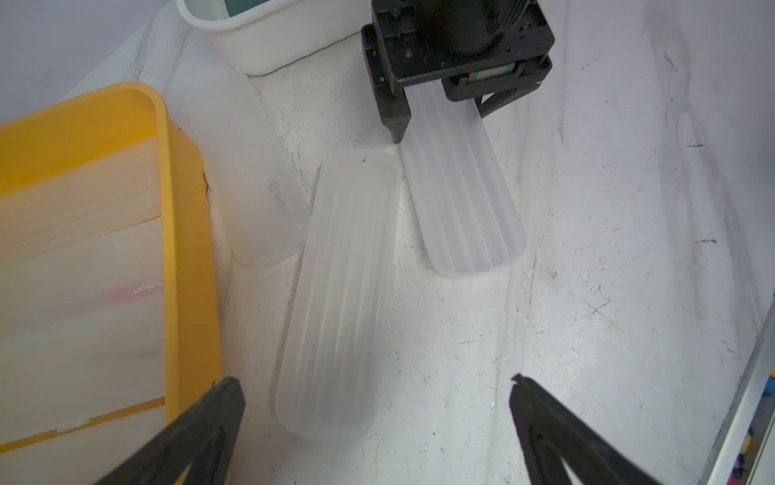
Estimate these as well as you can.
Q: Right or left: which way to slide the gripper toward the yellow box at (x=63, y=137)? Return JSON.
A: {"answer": "left"}
